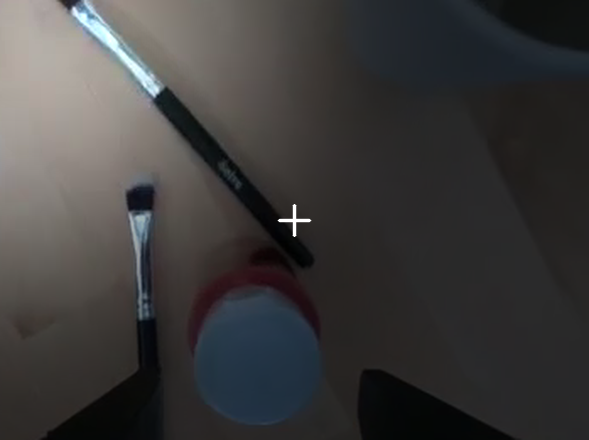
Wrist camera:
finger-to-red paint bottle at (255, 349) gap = 0.01 m
